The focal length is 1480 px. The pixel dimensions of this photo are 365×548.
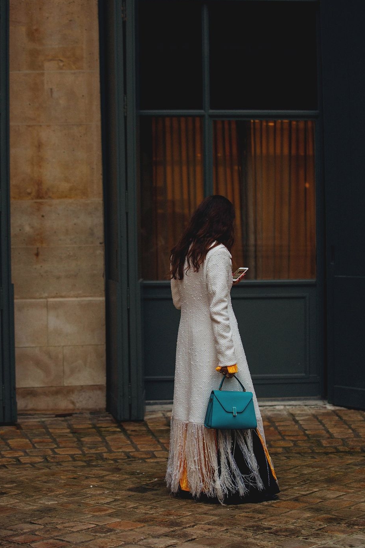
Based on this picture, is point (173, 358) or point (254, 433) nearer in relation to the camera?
point (254, 433)

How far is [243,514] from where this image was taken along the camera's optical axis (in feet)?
28.5

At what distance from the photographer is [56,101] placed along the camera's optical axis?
13.6 m

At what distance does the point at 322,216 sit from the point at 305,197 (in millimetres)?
384

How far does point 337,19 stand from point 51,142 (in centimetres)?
285

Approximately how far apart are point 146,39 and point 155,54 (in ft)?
0.53

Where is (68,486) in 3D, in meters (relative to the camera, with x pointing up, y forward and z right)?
(-1.42, 9.87, -0.76)

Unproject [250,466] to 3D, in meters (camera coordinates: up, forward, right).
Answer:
(-1.19, 9.14, 0.42)

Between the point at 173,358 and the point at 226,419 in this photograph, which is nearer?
the point at 226,419

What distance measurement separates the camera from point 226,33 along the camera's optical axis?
14.2m

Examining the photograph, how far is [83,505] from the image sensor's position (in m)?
9.05

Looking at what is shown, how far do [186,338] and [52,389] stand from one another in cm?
452

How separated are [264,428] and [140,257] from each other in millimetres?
2054

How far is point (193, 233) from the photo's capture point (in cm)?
935

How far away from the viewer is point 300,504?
8.97 m

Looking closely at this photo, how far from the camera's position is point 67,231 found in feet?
44.9

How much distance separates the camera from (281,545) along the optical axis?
7670mm

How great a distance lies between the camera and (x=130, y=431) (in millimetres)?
12572

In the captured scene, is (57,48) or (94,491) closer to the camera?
(94,491)

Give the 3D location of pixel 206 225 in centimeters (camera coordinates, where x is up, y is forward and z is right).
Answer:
(31, 926, 15)

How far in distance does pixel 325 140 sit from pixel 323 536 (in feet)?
21.4
